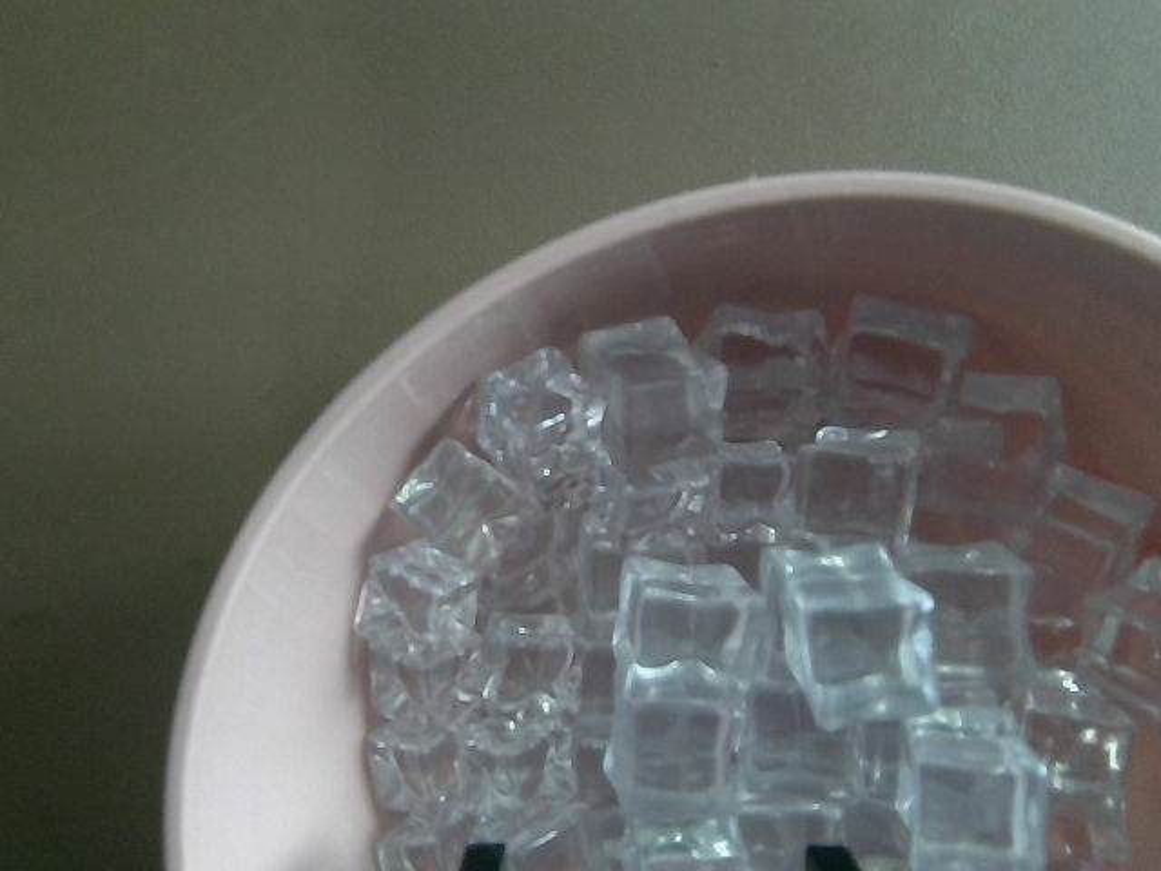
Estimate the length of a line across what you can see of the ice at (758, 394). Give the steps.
True span ≈ 2.5 cm
Opposite edges: (756, 439), (764, 312)
Span in pixels = √((764 - 756)² + (439 - 312)²) = 127 px
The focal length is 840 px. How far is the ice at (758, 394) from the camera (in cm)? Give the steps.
Depth = focal length × true span / span in pixels = 840 × 2.5 / 127 = 16.5 cm
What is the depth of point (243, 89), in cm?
20.7
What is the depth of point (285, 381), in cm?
21.6
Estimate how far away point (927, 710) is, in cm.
15.6
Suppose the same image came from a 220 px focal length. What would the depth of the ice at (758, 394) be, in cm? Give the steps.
Depth = focal length × true span / span in pixels = 220 × 2.5 / 127 = 4.3 cm
